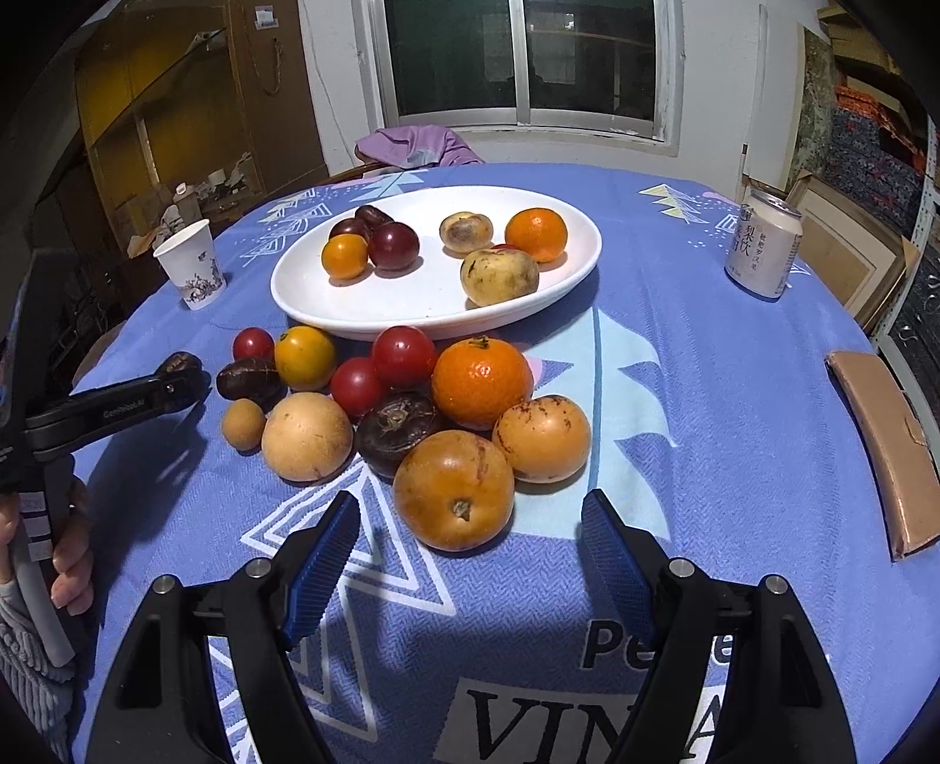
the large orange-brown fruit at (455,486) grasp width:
0.042 m
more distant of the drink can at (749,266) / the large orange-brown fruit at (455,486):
The drink can
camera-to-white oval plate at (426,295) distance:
0.241 m
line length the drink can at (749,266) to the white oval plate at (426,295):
0.278 m
